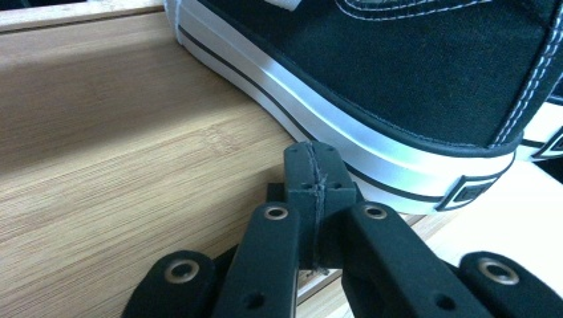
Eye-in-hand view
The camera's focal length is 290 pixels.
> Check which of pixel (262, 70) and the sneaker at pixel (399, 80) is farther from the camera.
pixel (262, 70)
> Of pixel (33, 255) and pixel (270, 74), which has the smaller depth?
pixel (33, 255)
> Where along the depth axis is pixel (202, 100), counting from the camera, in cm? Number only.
14.7
